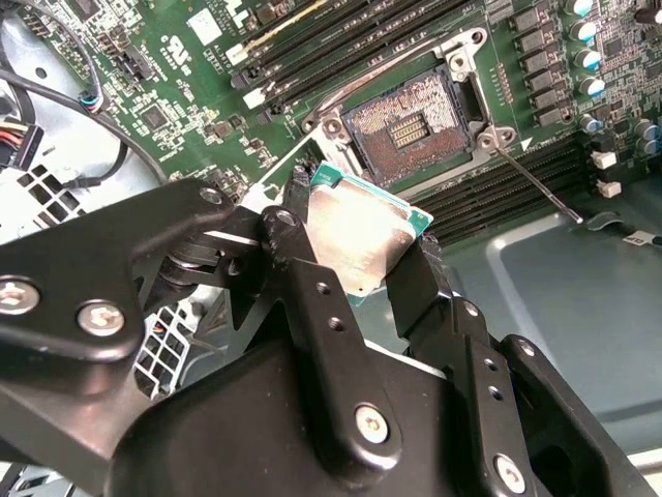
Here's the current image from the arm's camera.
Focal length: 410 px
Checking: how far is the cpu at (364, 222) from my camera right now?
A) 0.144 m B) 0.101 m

A)

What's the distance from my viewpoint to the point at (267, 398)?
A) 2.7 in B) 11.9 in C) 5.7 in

A)

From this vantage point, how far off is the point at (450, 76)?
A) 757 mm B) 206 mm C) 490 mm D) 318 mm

B)

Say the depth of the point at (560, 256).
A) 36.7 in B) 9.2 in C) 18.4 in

B)

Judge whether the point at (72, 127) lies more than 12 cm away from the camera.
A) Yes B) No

A)

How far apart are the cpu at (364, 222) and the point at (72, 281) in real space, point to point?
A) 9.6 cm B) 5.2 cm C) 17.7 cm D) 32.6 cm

A)

